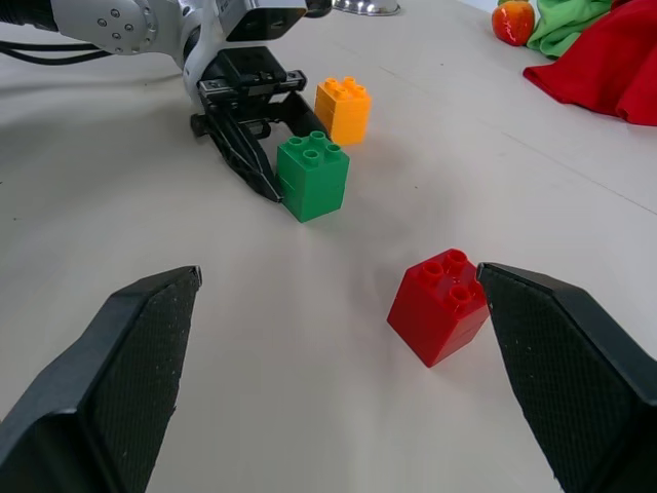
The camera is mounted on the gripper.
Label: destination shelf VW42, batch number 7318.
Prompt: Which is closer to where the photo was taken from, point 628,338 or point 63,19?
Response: point 628,338

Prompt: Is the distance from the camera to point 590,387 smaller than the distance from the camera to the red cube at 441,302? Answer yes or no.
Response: Yes.

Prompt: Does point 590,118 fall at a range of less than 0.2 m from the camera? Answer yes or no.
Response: No.

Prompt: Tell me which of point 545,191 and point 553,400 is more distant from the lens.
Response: point 545,191

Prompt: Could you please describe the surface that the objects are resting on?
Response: They are resting on a smooth, whitish tabletop.

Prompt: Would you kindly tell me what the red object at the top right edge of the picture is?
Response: It is a crumpled piece of red cloth.

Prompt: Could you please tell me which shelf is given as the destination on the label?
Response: Shelf VW42

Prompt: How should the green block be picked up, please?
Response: Grip it gently by opposite sides.

